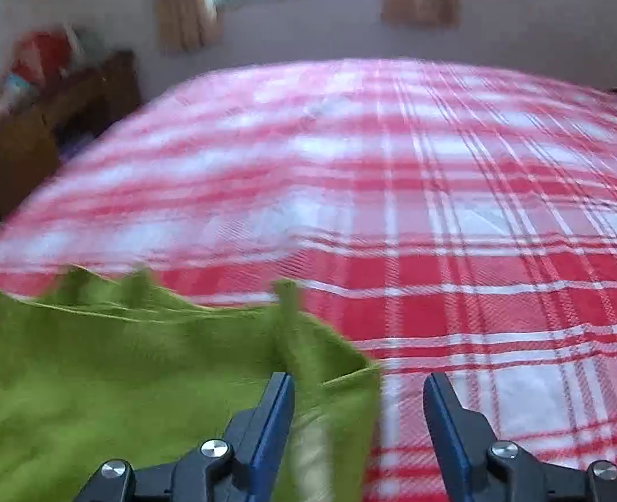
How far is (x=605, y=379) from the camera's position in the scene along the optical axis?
0.471ft

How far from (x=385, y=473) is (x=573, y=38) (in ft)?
7.13

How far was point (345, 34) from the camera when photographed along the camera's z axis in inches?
63.85

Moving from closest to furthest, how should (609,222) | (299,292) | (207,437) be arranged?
1. (207,437)
2. (299,292)
3. (609,222)

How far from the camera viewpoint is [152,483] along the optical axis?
0.215 ft

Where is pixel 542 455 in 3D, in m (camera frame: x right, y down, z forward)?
(0.113, 0.100, 0.124)

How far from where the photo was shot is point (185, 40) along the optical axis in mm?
1646

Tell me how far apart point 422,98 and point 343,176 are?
0.35 meters

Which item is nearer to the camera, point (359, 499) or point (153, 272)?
point (359, 499)

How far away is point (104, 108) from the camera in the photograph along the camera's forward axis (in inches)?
66.29

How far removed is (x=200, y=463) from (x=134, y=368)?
0.513ft

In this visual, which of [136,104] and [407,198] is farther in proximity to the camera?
[136,104]

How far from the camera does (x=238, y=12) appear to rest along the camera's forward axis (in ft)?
5.31

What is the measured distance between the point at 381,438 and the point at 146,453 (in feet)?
0.41

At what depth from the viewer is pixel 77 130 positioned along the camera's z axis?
1.61 meters

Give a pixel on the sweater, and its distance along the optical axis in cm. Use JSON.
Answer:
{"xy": [94, 383], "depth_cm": 19.3}

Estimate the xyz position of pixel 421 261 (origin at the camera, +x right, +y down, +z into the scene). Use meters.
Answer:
(0.081, 0.007, 0.245)

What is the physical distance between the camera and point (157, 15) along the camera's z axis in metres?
1.55
